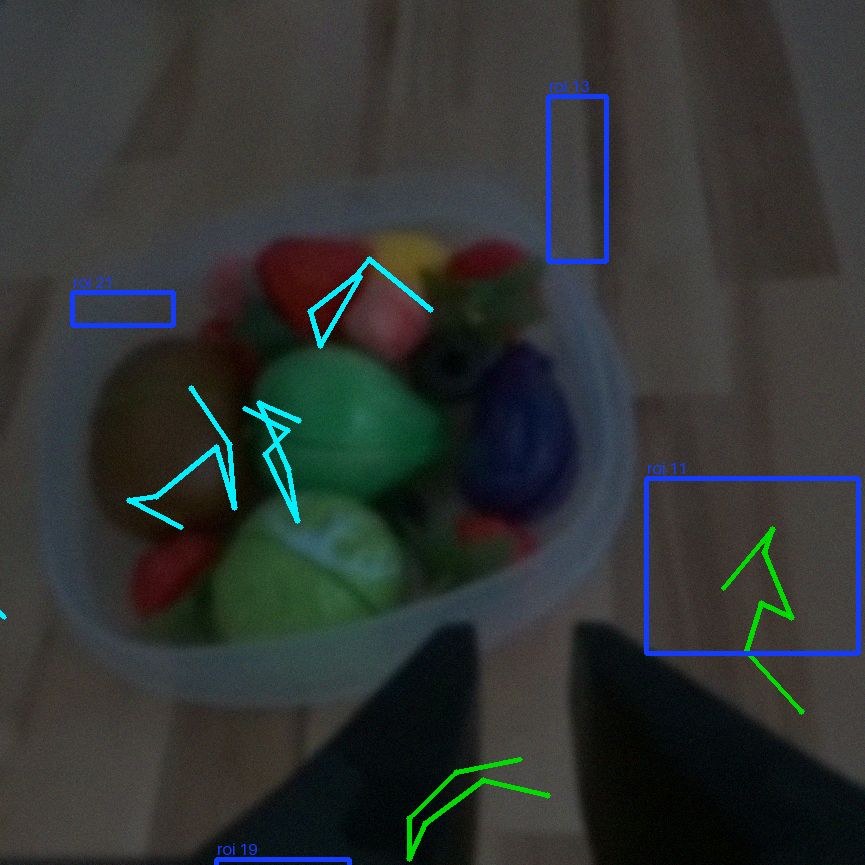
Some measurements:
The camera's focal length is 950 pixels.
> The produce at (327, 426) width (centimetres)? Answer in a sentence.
It's about 5.8cm across.
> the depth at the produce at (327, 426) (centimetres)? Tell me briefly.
Somewhere near 27.1cm.
